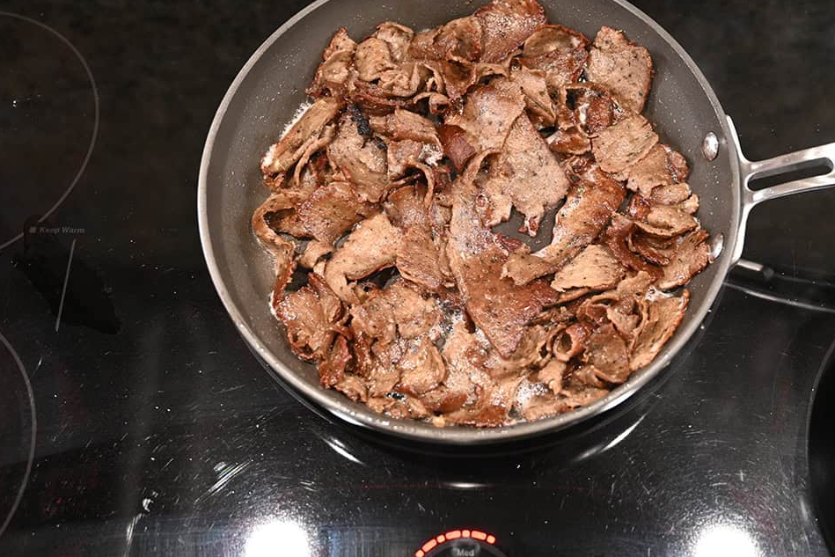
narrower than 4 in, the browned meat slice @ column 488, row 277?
Yes.
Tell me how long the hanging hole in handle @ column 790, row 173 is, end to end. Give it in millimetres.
Roughly 53 mm.
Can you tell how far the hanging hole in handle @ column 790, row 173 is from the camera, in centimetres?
Roughly 71.5 cm.
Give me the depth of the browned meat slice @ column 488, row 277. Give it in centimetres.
Roughly 67.3 cm.
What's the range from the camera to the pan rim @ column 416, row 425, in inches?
Roughly 23.8 in.
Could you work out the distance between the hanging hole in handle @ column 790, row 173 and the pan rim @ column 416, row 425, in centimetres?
Roughly 28.6 cm.
